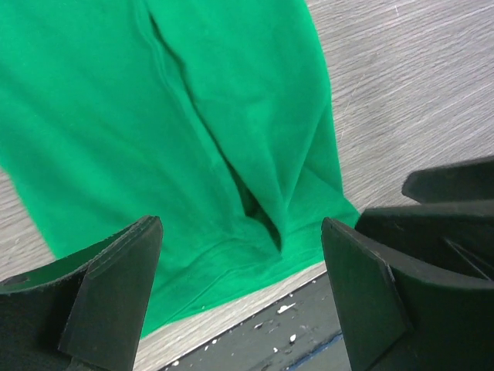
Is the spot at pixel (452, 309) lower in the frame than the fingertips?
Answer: yes
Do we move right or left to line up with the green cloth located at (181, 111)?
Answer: left
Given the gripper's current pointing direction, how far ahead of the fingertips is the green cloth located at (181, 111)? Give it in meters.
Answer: 0.077
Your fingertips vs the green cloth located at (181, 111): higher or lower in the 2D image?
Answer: lower
